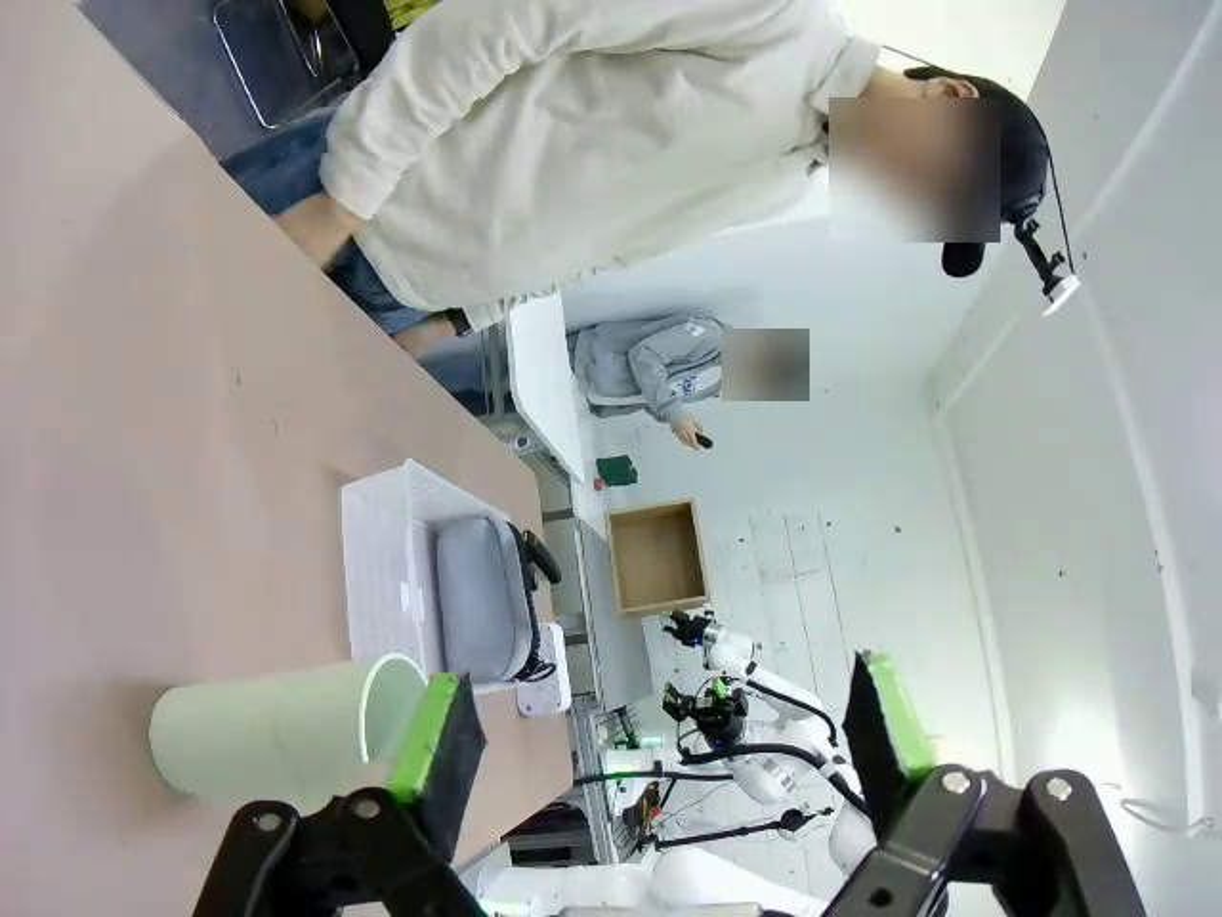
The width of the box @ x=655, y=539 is 0.30 m.
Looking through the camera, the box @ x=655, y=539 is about 2.38 m away.
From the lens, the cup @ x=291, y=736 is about 0.29 m away.
